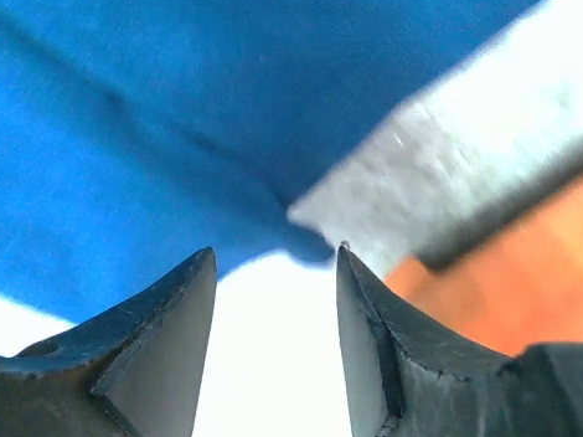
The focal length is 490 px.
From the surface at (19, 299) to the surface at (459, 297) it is 0.170 meters.
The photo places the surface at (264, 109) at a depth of 0.154 meters.
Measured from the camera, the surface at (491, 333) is 0.181 meters away.
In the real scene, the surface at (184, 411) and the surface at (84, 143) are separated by 0.084 meters, point to point.
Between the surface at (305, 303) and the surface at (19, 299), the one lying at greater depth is the surface at (305, 303).
